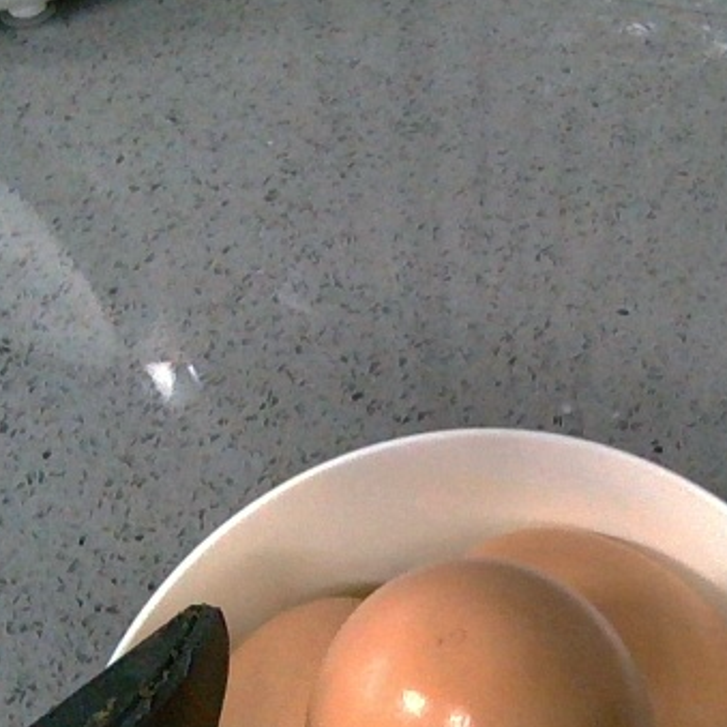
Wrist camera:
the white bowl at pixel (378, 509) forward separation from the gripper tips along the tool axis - 44 mm
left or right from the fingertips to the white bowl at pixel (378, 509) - left
